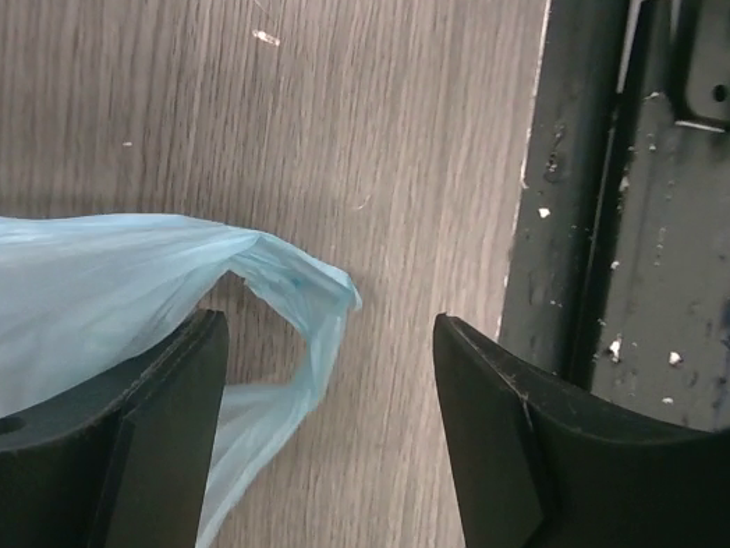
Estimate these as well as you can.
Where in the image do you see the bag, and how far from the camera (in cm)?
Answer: (291, 290), 17 cm
